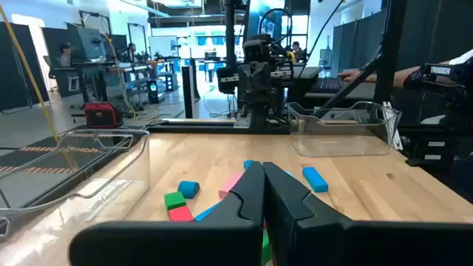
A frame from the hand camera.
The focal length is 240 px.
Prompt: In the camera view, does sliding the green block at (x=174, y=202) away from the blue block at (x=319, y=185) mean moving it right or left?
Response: left

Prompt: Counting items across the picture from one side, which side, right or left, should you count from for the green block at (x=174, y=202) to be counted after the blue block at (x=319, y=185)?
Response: right

